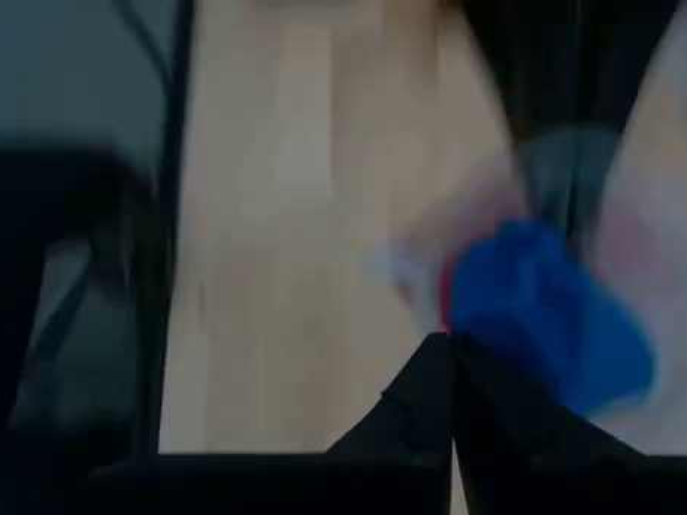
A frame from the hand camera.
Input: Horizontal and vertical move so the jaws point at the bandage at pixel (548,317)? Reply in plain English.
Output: Move the gripper 2.1 cm right and 0.9 cm up.
